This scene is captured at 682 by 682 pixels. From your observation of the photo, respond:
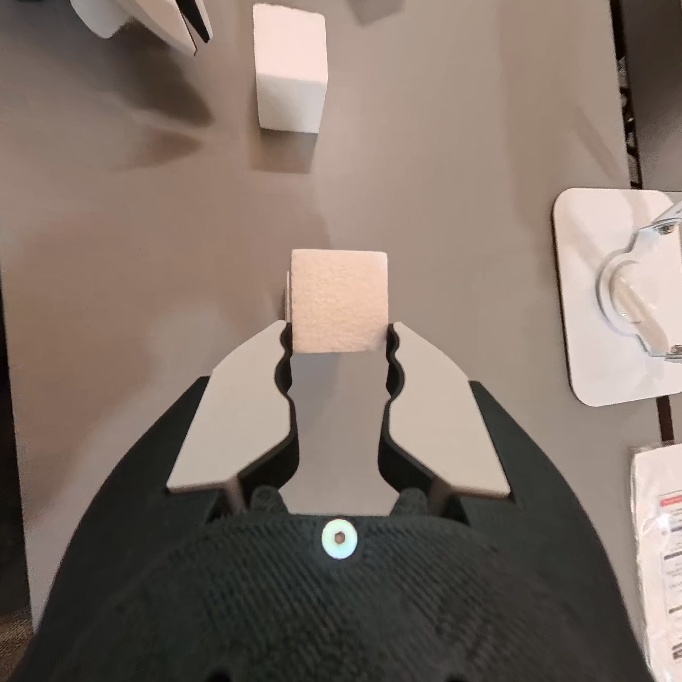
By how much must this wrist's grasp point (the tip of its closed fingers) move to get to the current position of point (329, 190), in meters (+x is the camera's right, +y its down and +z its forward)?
(-0.010, -0.124, 0.102)

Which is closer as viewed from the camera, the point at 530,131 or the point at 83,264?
the point at 83,264

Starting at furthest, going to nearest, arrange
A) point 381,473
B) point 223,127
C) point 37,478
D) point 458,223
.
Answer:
point 458,223
point 223,127
point 37,478
point 381,473

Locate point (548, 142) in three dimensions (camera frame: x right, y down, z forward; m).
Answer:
(0.216, -0.207, 0.298)

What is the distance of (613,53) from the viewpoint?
0.319m

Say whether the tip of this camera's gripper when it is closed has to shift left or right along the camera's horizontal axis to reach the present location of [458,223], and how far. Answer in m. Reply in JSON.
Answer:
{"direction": "right", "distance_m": 0.113}

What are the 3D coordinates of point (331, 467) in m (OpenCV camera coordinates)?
(-0.008, 0.106, 0.240)

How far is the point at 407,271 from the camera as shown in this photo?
261 millimetres

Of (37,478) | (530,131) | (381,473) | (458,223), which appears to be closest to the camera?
(381,473)

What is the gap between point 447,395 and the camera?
0.088 meters

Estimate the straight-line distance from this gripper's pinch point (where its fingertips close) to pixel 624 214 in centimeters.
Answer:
37.2

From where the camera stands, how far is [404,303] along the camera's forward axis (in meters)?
0.259

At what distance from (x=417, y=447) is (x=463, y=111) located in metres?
0.338

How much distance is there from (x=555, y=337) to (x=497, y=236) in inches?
4.70

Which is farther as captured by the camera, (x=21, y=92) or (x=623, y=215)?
(x=623, y=215)

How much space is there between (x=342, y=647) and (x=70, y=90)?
13.57 inches

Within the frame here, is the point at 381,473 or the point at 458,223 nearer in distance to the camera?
the point at 381,473

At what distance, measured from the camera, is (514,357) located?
0.281m

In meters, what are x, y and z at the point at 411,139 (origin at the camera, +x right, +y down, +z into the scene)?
(0.066, -0.187, 0.266)

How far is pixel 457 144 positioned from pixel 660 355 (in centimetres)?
30.3

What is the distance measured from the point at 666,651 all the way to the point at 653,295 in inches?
14.86

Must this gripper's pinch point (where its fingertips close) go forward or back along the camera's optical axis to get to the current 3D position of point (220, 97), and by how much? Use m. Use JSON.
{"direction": "forward", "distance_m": 0.085}

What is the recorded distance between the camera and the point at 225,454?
0.069 m

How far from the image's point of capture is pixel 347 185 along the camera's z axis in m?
0.251

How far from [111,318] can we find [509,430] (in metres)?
0.255

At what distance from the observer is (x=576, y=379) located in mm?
290

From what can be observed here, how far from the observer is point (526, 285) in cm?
28.6
